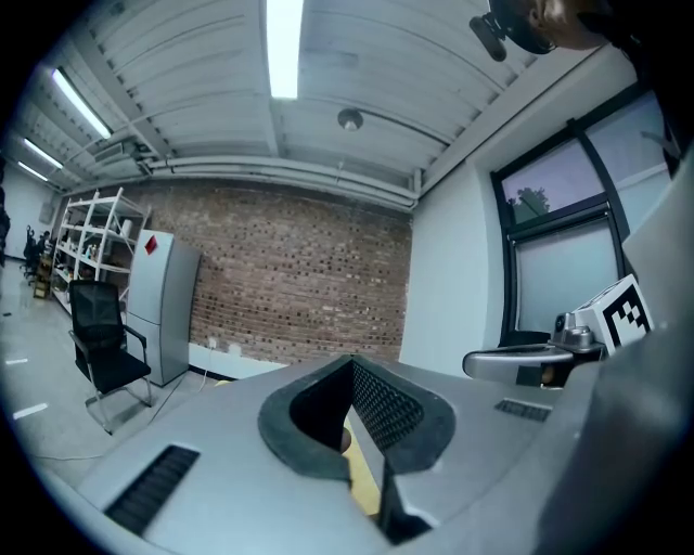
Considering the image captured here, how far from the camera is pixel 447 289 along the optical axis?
1.37 metres

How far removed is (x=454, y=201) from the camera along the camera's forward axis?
54.23 inches

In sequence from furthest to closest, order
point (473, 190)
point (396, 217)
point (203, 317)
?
1. point (396, 217)
2. point (203, 317)
3. point (473, 190)

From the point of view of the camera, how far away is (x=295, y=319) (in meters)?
1.70

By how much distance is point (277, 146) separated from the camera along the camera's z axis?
138.2 centimetres

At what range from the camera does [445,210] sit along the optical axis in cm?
151.3

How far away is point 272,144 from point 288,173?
1.183ft

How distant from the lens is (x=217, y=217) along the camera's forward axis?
5.259 feet

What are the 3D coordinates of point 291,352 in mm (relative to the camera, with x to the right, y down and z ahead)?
(-643, 851, 1650)

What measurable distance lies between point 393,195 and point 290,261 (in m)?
1.40

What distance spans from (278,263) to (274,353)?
99.7 cm

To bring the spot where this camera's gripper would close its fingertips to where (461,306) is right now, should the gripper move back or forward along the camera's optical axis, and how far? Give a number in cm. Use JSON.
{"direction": "forward", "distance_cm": 107.1}

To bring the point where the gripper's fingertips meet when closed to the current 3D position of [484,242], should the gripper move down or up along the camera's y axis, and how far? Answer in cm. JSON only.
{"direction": "up", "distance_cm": 30.8}

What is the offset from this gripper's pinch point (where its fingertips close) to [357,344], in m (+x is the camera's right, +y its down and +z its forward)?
(0.080, 0.744, 1.708)

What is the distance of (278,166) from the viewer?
1489 mm

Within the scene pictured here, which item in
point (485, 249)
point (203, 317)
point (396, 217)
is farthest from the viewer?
point (396, 217)

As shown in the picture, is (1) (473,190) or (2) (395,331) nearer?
(1) (473,190)

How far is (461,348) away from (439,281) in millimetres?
664

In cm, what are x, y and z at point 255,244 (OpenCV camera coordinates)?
(-106.1, -35.2, 168.4)

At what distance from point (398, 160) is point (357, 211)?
0.80 m

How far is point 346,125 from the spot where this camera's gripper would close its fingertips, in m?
1.41

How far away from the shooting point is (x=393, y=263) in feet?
6.62

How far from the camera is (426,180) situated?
1663mm

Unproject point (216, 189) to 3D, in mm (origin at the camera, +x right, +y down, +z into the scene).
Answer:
(-1714, -1116, 1620)

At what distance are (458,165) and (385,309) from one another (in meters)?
1.81

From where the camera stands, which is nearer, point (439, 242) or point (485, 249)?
point (485, 249)
